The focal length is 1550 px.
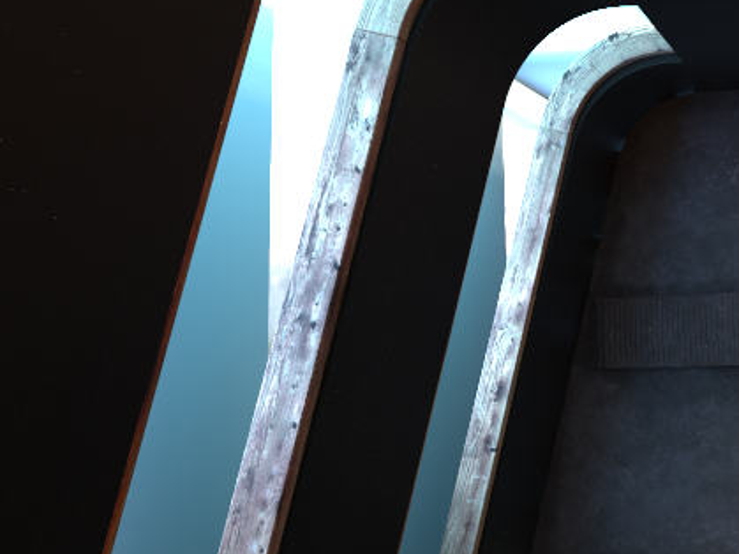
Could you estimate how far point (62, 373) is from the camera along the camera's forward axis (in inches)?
158

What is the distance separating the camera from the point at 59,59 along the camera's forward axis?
11.7 ft

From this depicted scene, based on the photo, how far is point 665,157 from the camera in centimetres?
1033

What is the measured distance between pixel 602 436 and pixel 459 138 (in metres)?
4.20

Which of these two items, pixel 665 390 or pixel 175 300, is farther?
pixel 665 390

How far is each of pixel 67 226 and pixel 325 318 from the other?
206 centimetres

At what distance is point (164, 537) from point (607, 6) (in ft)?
9.68

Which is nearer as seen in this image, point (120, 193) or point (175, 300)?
point (120, 193)

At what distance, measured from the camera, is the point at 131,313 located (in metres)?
4.27

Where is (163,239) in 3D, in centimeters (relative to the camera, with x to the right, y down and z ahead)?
(-55, -11, 432)

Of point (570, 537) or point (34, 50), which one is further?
point (570, 537)

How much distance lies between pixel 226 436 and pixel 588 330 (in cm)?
383

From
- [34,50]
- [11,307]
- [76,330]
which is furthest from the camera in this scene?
[76,330]

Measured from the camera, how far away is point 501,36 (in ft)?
22.1

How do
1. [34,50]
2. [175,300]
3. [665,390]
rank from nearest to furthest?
[34,50], [175,300], [665,390]

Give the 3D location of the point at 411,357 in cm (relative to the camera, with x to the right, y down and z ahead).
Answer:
(18, 33, 686)

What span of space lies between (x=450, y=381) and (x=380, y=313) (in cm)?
459

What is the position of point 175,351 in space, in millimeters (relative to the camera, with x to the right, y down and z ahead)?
(-794, 289, 6756)

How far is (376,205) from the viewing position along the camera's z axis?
5.92m

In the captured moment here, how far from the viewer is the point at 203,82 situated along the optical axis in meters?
4.28

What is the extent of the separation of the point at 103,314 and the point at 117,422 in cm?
37

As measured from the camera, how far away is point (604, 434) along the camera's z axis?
10.4 meters

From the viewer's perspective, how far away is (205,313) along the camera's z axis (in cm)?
703
